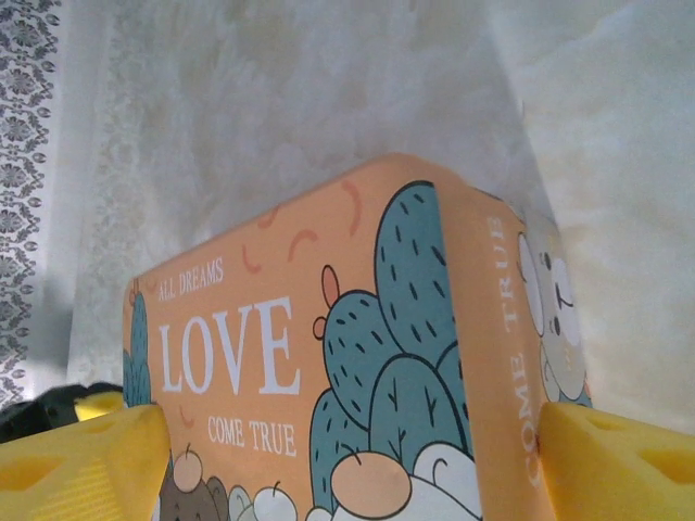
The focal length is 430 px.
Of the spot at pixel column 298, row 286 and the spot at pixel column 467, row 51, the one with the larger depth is the spot at pixel column 467, row 51.
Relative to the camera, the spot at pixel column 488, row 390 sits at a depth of 8 cm.
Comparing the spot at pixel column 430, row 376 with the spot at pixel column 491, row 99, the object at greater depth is the spot at pixel column 491, row 99.
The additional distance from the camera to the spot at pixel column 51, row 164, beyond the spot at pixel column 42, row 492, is 52 cm.
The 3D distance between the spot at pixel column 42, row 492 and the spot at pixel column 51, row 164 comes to 65 cm.
